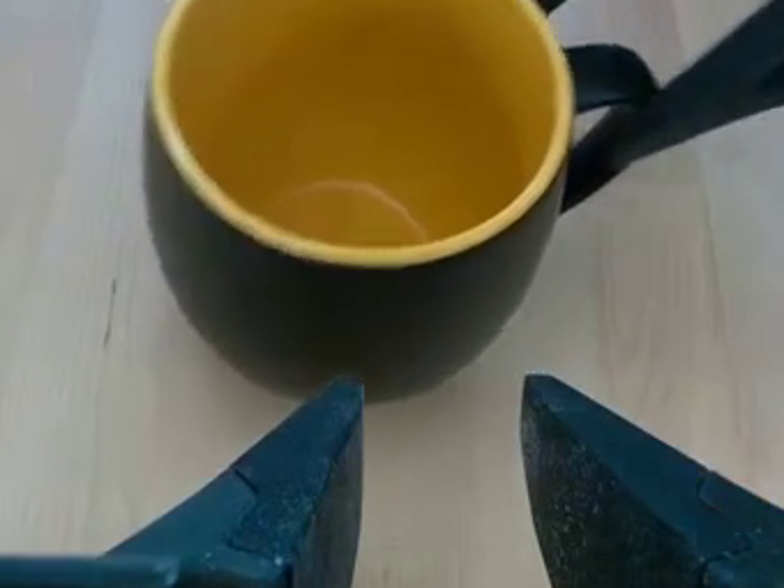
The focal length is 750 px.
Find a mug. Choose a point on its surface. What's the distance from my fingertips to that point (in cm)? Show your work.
Where the fingertips would meet: pixel (440, 403), depth ≈ 11.0 cm
Mug: pixel (367, 91), depth ≈ 20.2 cm
Ahead = object depth - fingertip depth = 20.2 - 11.0 = 9.2 cm
Right of the fingertips ≈ -1.1 cm
Down from the fingertips ≈ -6.8 cm
Straight-line distance = √(ahead² + right² + down²) = √(9.2² + (-1.1)² + (-6.8)²) = 11.5 cm
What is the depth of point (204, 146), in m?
0.180
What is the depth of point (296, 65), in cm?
19.2
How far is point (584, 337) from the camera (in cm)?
25.3
